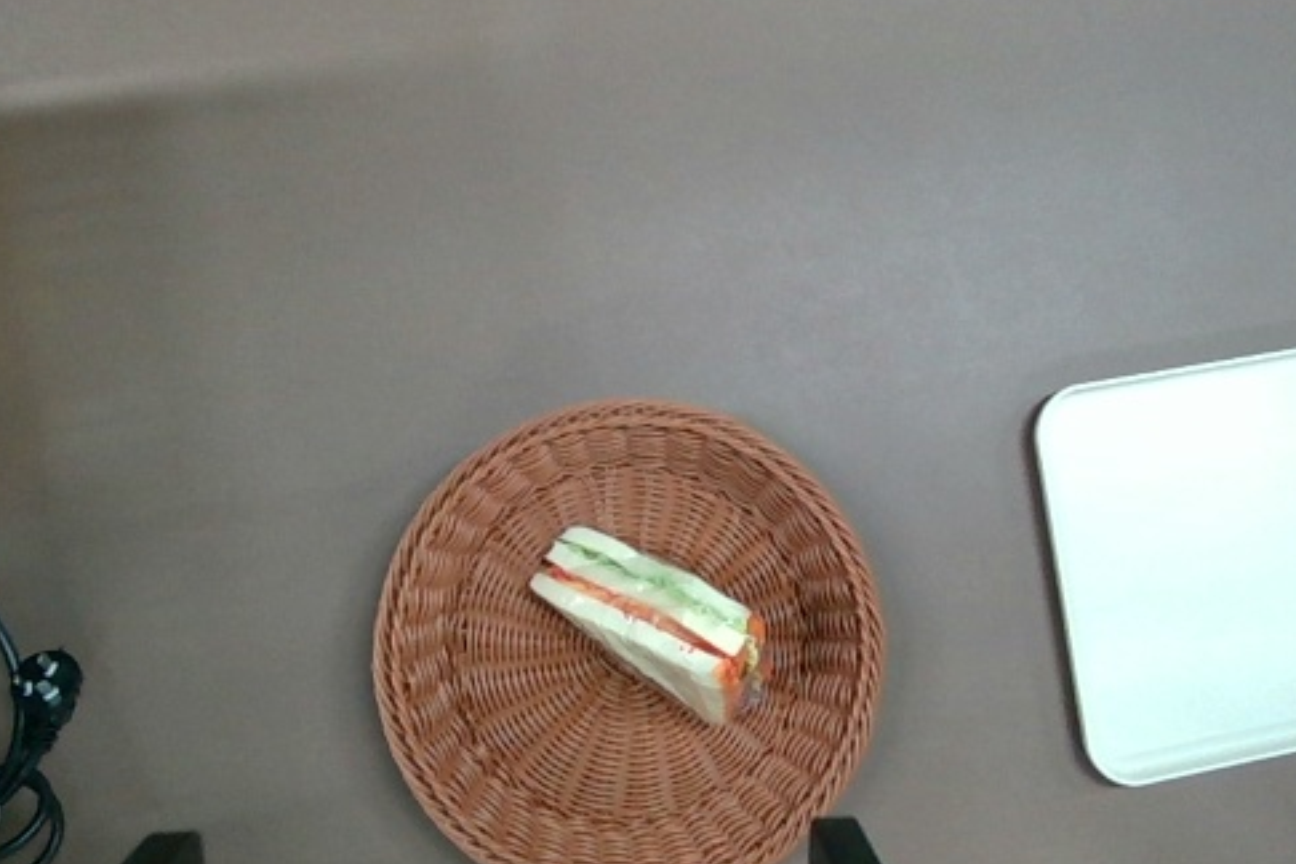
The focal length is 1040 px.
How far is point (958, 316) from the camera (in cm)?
67.3
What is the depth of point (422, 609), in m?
0.601
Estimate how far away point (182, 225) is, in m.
0.626
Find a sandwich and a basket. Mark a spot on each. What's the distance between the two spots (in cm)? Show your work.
Sandwich: pixel (654, 622), depth ~ 55.2 cm
Basket: pixel (465, 740), depth ~ 61.8 cm
Difference in the image plane ~ 13.8 cm
Depth difference = 61.8 - 55.2 = 6.6 cm
Straight-line distance = sqrt(difference in the image plane**2 + depth difference**2) = sqrt(13.8**2 + 6.6**2) = 15.3 cm
